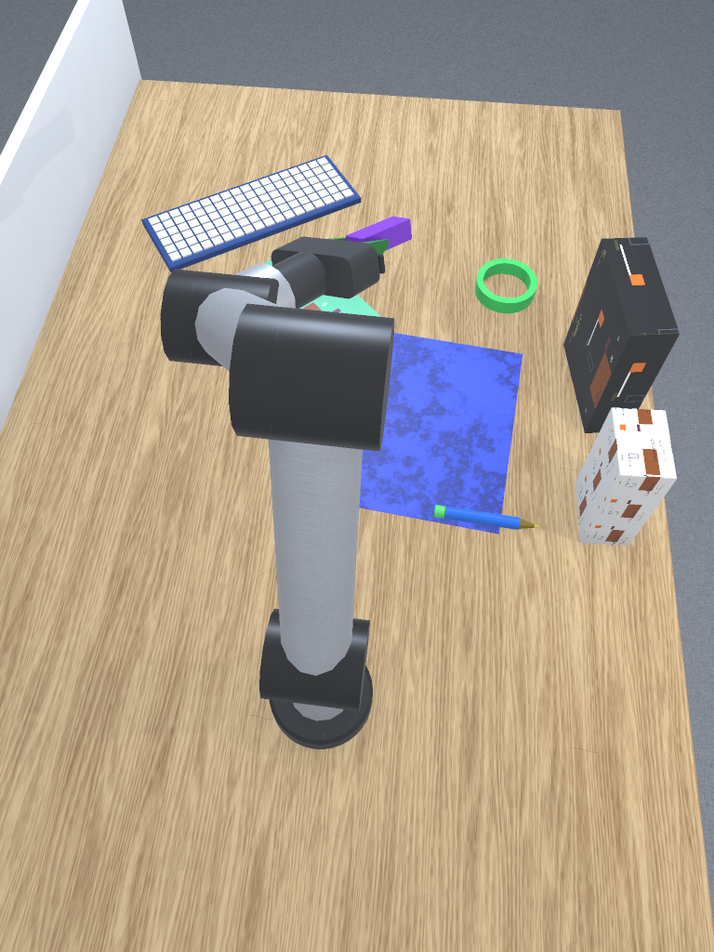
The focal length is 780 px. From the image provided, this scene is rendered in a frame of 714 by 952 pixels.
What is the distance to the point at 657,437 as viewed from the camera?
915 mm

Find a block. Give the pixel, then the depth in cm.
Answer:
[384, 231], 93.6 cm

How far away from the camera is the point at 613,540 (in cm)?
103.2

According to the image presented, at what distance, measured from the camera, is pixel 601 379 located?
1.051m

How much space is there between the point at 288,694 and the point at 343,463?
0.312 m

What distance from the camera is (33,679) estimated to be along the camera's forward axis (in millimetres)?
950

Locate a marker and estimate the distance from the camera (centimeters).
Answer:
(482, 518), 104.5 centimeters

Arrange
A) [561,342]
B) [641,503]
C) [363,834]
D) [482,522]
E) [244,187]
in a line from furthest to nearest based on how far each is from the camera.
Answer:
[244,187] → [561,342] → [482,522] → [641,503] → [363,834]

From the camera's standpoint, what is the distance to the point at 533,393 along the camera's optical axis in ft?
3.836

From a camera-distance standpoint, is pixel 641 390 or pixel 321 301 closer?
pixel 641 390

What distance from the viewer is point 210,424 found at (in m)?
1.139

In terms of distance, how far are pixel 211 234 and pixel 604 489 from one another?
78.0 cm

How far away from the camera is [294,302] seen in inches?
32.06

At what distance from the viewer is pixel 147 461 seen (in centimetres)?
110.7

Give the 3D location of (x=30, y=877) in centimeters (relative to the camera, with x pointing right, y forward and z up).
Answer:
(-35.3, 84.2, -43.3)

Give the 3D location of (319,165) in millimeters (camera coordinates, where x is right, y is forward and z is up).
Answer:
(-68, 1405, 558)

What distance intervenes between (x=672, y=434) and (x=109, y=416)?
1458 mm

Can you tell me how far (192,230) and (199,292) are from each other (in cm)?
62.8

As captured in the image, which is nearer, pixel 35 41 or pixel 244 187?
pixel 244 187
